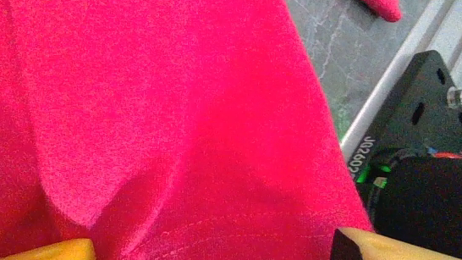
Input: If the camera image is displayed rotated a half-turn, which side, left or right, would the double-stitched hem at column 220, row 246 be on relative to the black base bracket at column 427, row 110?
Output: Right.
Input: Quick one, camera's view: which side of the black base bracket at column 427, row 110 is farther from the gripper, right or left?
Output: Right.
